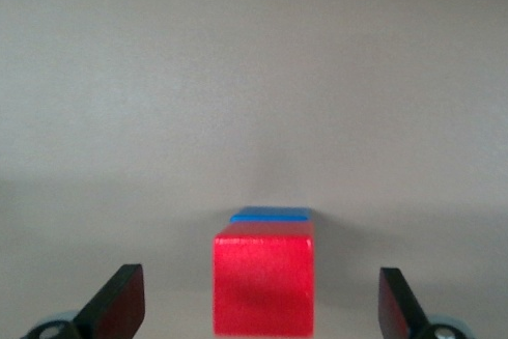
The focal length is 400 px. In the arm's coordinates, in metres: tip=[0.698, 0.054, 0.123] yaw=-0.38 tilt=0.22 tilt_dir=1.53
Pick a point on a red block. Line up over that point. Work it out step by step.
Red block: pixel (262, 259)
Going straight down, the gripper lands at: (273, 261)
Gap right in the image ≈ -0.006 m
Gap up in the image ≈ 0.001 m
Image right, in the arm's axes = (cos(yaw), sin(yaw)) = (cos(-0.38), sin(-0.38)) = (0.929, -0.371)
Image up, in the arm's axes = (-sin(yaw), cos(yaw)) = (0.371, 0.929)
Move = gap right × image right + gap up × image up = -0.006 × (0.929, -0.371) + 0.001 × (0.371, 0.929) = (-0.005, 0.003) m
Goal = tip + move = (0.698, 0.054) + (-0.005, 0.003) = (0.693, 0.057) m
Distance to move = √((-0.005)² + 0.003²) = 0.006 m
Lined up before moving (within 0.02 m)? 0.006 < 0.02, so yes
